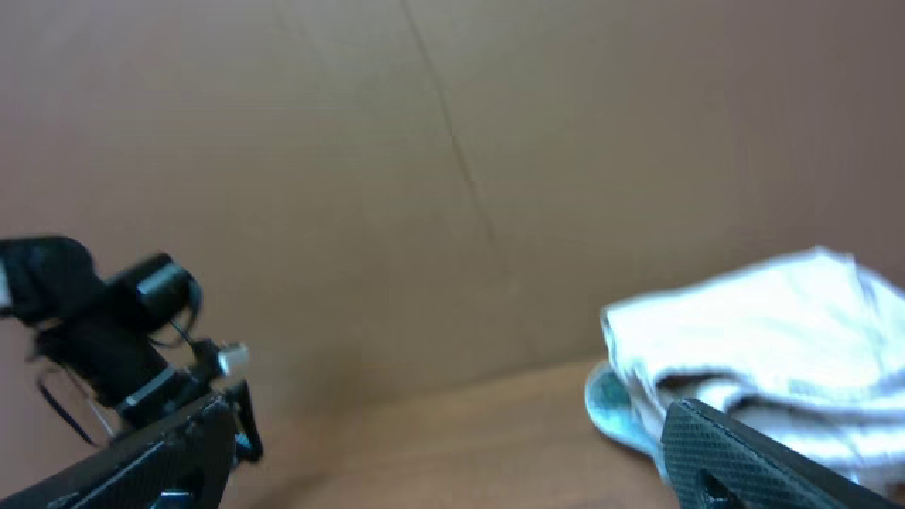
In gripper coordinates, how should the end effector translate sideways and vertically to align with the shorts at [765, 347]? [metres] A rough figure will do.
right 0.28 metres and down 0.17 metres
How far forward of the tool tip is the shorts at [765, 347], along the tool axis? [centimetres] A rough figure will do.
about 26 centimetres
